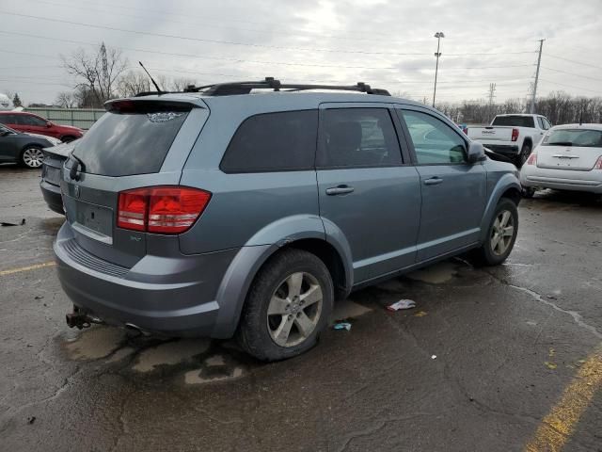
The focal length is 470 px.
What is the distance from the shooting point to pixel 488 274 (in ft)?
16.6

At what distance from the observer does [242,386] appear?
2.88 meters

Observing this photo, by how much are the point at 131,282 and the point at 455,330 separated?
8.09 ft

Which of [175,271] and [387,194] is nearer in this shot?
[175,271]

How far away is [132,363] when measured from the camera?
3141mm

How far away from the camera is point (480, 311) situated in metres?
4.09

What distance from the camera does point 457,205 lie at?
4.36 metres

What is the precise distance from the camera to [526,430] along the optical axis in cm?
252

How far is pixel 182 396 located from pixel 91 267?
0.95 meters

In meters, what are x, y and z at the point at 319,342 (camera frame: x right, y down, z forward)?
(0.13, 0.85, 3.45)

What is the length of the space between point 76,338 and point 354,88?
2.89 m

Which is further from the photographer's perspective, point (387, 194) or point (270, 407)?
point (387, 194)

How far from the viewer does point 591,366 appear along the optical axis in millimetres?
3182

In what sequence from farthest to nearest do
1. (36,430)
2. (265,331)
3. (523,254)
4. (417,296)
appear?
(523,254)
(417,296)
(265,331)
(36,430)

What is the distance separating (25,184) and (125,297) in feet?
33.0

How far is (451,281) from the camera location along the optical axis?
4816mm

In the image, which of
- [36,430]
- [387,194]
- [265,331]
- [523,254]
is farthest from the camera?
[523,254]

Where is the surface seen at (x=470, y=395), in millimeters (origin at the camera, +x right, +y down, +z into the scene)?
(1015, 1015, 2820)

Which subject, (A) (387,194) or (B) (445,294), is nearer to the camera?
(A) (387,194)

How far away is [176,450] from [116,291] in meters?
0.91

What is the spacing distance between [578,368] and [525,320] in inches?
30.5

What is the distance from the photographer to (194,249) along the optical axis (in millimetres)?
2578

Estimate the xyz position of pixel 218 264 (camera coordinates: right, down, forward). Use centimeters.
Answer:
(-47, 22, 268)
